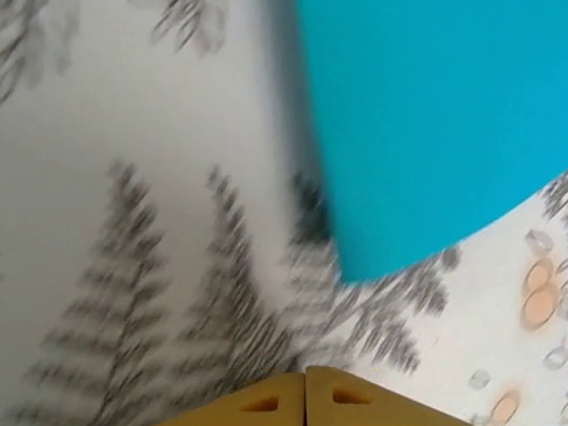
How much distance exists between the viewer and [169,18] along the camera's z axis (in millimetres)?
69

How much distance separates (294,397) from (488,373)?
0.058 meters

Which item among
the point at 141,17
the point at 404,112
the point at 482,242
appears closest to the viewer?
the point at 141,17

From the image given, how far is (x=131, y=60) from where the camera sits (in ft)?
0.223

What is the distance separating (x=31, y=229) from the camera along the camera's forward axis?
6.8 cm

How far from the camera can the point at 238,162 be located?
0.079 meters

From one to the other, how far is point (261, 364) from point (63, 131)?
0.046 metres

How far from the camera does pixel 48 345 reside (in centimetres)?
7.3

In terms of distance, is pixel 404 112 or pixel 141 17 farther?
pixel 404 112

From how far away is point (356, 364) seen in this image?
102mm

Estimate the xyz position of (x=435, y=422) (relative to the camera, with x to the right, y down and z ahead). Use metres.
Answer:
(0.019, 0.026, 0.073)

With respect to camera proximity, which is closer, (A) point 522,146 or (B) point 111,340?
(B) point 111,340

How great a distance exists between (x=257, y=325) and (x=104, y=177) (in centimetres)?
3.3

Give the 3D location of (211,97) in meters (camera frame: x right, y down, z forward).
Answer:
(-0.009, -0.015, 0.074)

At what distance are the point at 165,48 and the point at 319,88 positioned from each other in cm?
2.2

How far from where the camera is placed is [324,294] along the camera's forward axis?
0.306ft

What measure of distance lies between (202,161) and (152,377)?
3.1 cm

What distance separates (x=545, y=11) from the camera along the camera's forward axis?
9.8 cm

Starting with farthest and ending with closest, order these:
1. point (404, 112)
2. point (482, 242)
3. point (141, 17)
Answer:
point (482, 242)
point (404, 112)
point (141, 17)

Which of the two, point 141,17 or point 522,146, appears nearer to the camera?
point 141,17

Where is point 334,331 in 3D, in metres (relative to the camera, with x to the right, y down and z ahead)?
(0.008, 0.019, 0.097)

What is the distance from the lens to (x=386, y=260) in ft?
0.307

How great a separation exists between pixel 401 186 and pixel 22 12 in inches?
2.26
